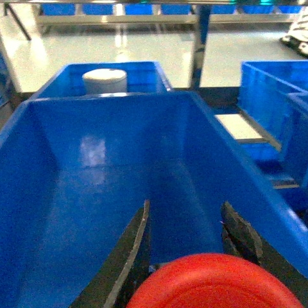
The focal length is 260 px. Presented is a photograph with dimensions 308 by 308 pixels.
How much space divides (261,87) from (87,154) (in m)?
0.592

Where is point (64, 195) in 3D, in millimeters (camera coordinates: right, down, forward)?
(-188, 88, 546)

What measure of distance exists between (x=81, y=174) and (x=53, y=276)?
25.1cm

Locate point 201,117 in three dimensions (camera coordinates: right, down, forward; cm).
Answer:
(8.9, -6.8, 49.0)

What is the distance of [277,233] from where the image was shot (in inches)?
10.35

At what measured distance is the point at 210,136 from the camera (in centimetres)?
44.5

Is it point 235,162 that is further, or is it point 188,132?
point 188,132

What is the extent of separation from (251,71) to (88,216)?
72.7 cm

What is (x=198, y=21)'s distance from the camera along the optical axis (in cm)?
82.5

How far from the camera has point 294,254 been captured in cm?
23.8

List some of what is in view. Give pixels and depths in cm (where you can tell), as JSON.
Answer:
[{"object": "deep blue container", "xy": [104, 97]}, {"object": "white cylinder", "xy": [104, 80], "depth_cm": 83.7}, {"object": "red button", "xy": [213, 282], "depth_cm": 6.0}]

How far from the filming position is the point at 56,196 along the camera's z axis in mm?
545

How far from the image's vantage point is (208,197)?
474 mm

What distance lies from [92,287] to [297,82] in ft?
3.798

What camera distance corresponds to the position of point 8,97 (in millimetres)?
907

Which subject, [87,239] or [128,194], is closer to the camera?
[87,239]

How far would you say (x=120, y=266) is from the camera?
6.8 cm
